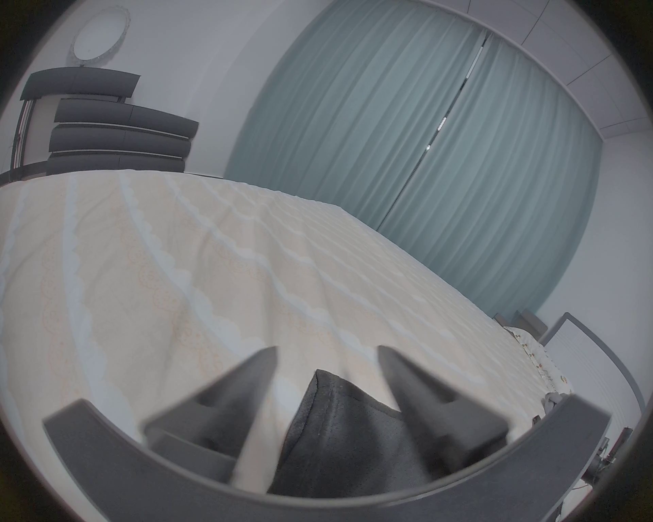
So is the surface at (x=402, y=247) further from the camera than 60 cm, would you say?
yes
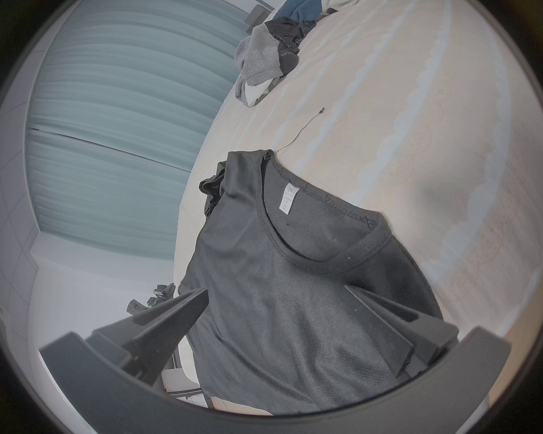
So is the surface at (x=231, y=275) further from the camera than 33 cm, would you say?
no
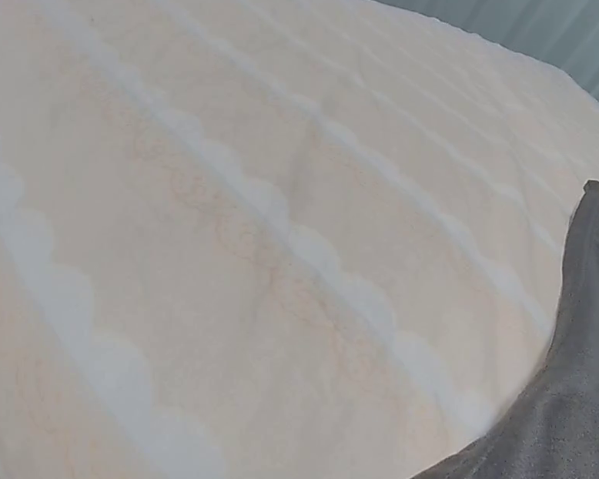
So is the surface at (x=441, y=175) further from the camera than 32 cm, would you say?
no
